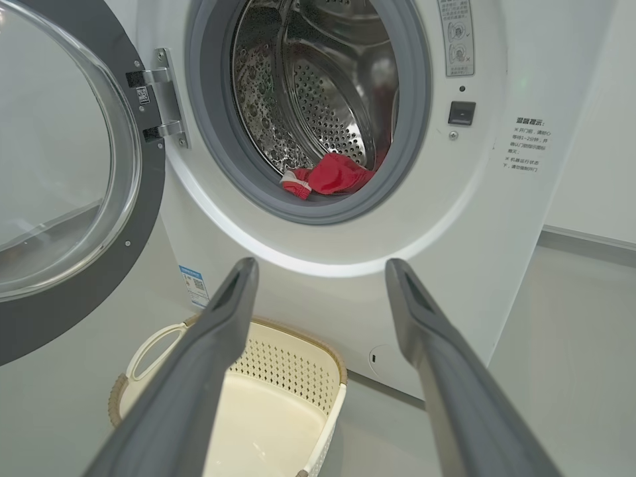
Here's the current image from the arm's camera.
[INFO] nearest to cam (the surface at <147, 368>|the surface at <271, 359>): The surface at <147, 368>.
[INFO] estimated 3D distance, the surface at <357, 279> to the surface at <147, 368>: 31.7 cm.
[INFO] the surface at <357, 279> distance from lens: 43.6 cm.
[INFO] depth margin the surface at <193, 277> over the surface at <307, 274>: 15.5 cm.
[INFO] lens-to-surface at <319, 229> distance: 44.9 cm.
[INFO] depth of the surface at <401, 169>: 34.9 cm.
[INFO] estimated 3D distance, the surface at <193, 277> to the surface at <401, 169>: 45.9 cm.
